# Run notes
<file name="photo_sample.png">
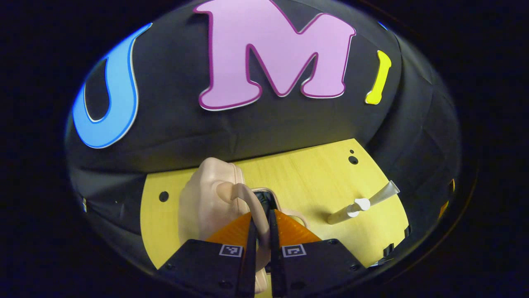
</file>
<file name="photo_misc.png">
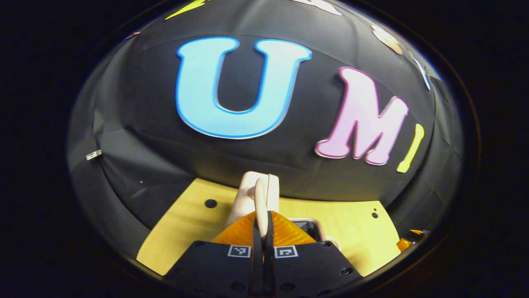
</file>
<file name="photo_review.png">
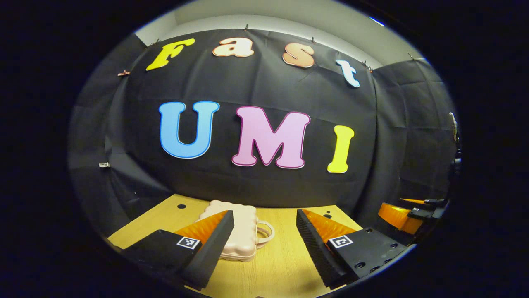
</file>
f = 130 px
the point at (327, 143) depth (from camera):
63.4 cm
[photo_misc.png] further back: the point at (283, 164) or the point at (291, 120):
the point at (283, 164)
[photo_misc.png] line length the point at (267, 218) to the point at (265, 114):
25.7 cm
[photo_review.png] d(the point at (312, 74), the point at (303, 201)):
82.1 cm
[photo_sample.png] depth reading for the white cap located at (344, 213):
25.9 cm
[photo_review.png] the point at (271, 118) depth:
60.2 cm
